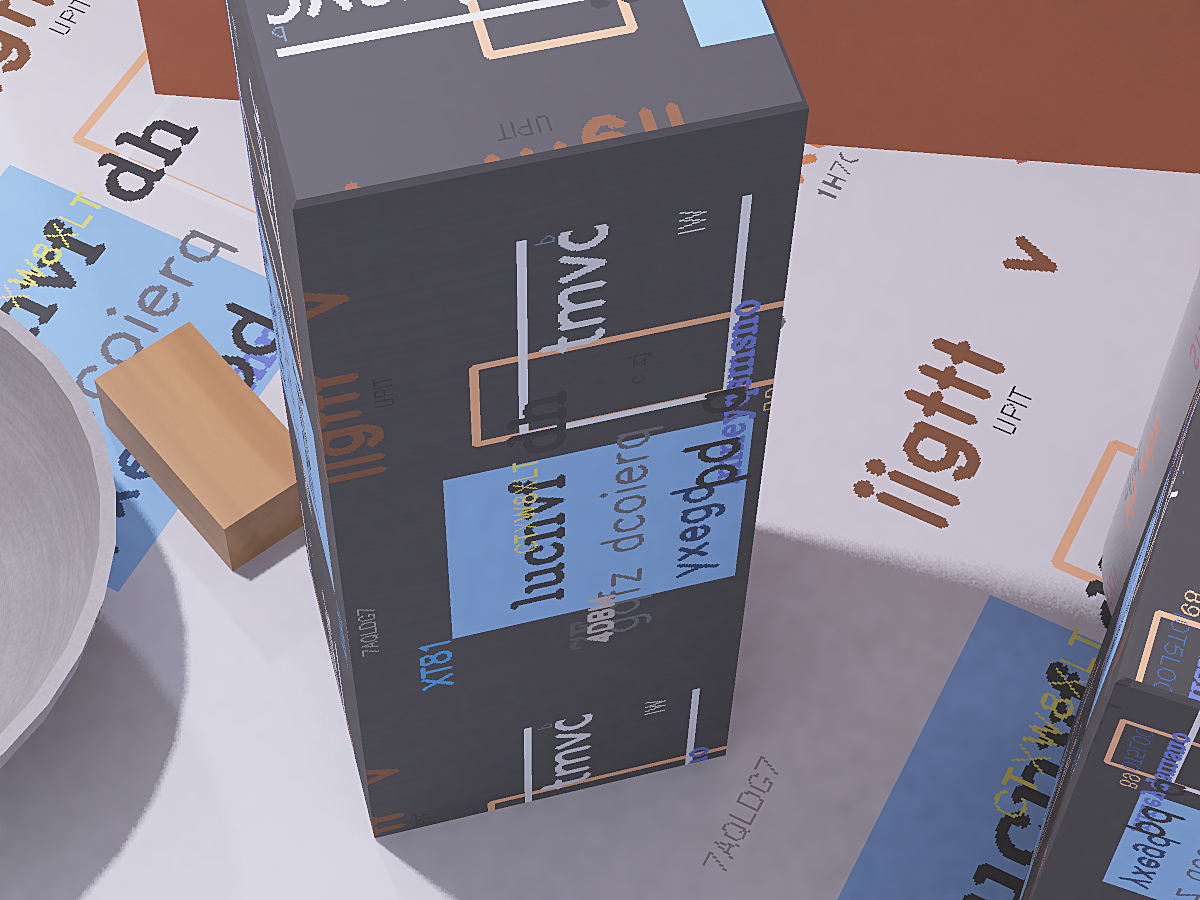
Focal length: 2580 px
Input: Compute the depth of the box located at [524, 369] in camera coordinates. Roughly is fine. Reply in plain English.
Output: By my estimate, the box located at [524, 369] is 375 mm from the camera.
Input: How far back from the lens is the block located at [205, 443]? Roughly is fine. Reply in plain English.
Output: Relative to the camera, the block located at [205, 443] sits at a depth of 521 mm.
Input: Compute the depth of the surface at [61, 423] in camera coordinates. Roughly is fine. Reply in plain English.
Output: The surface at [61, 423] lies at roughly 502 mm from the camera.
